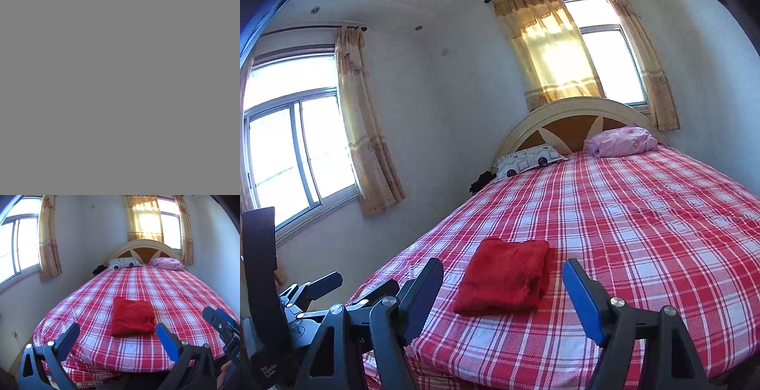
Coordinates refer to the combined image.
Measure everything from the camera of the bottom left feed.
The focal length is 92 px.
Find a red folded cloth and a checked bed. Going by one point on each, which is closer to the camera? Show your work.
Red folded cloth: pixel (133, 318), depth: about 38.1 cm
Checked bed: pixel (172, 290), depth: about 62.4 cm
Depths: 38.1 < 62.4
Answer: red folded cloth
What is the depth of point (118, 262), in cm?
141.8
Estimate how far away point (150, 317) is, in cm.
37.4
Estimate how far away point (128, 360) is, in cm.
24.8
